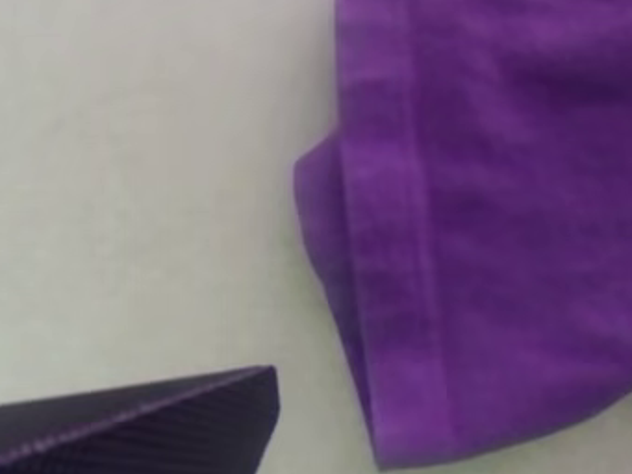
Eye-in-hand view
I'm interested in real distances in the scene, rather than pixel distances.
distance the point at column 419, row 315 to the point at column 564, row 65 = 57 mm
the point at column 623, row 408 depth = 143 mm
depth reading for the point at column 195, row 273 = 152 mm
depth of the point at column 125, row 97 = 156 mm
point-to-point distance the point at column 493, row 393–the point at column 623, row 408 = 45 mm
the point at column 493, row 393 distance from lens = 125 mm
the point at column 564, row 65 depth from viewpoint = 113 mm
